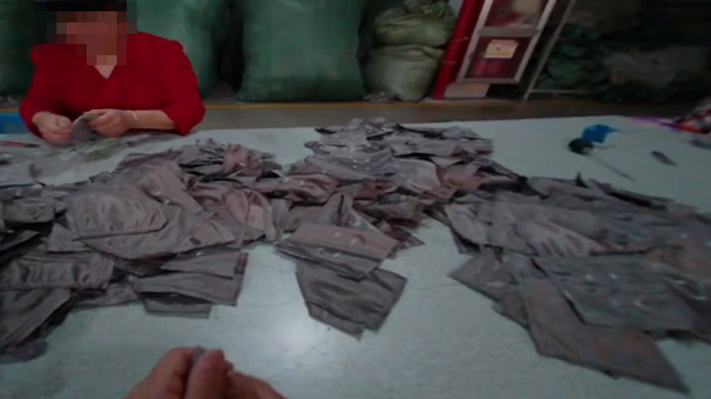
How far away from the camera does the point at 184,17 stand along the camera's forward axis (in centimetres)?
332.4

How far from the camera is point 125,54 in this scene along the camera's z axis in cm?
89.7

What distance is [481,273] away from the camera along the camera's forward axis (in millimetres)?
623

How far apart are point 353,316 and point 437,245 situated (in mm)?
248

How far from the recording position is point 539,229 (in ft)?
2.375

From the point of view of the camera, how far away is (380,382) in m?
0.426

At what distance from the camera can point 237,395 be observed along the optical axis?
0.244 metres

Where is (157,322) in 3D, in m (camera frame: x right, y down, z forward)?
(-0.232, 0.192, 0.426)

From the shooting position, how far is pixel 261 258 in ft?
1.844

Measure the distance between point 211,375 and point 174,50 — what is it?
44.07 inches

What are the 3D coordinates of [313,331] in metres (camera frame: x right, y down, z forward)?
(-0.052, 0.202, 0.466)

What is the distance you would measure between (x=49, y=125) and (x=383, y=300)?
2.579 feet

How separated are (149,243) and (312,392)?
31.4cm

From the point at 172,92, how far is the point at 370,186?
2.298 ft

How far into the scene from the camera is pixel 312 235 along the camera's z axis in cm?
62.3

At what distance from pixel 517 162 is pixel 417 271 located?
0.649 metres

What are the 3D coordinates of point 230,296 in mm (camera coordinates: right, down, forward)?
(-160, 164, 481)

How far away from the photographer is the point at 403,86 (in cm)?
501.1
